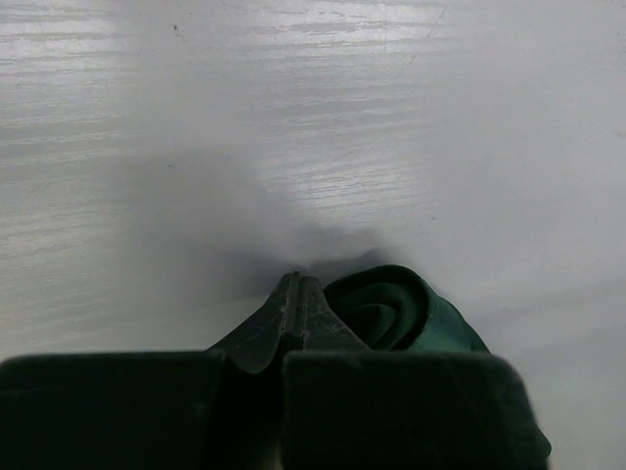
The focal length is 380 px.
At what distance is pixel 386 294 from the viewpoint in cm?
15.0

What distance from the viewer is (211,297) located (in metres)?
0.14

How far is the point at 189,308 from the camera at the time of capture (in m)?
0.14

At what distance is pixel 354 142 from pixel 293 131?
22 mm

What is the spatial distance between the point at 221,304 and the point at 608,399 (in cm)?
34.7

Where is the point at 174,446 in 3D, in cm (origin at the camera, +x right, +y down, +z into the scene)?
(-1.1, 1.6, 2.9)

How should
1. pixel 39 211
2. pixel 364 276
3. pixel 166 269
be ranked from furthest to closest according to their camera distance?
1. pixel 364 276
2. pixel 166 269
3. pixel 39 211

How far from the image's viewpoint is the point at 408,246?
0.16 m

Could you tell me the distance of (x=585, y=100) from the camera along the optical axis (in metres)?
0.15

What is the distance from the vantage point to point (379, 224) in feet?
0.49

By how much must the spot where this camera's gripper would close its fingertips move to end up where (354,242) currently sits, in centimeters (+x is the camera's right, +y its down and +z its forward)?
(2.1, -1.5, 0.1)

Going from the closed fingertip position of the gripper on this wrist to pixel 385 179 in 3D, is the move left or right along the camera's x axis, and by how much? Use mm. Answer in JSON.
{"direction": "right", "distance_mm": 32}

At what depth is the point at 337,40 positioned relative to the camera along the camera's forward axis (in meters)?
0.11

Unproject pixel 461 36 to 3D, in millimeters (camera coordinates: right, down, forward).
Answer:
(47, -66, 122)

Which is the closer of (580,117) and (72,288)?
(72,288)

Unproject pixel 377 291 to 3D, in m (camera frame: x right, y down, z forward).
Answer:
(0.024, 0.020, 0.150)

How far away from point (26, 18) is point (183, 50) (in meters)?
0.03

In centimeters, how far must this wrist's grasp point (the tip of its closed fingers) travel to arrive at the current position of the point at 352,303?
2.2

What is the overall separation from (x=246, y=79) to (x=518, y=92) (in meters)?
0.10

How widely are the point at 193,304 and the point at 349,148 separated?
8.0 centimetres

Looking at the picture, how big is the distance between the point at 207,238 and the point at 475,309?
142mm

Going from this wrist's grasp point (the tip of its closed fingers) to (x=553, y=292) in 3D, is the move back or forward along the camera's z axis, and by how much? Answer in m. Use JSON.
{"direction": "forward", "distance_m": 0.062}

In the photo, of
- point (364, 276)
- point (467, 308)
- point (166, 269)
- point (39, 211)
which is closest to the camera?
point (39, 211)

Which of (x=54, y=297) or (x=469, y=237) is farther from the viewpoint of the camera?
(x=469, y=237)

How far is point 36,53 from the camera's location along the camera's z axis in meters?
0.09

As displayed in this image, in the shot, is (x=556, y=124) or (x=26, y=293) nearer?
(x=26, y=293)

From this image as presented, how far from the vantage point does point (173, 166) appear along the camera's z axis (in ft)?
0.38
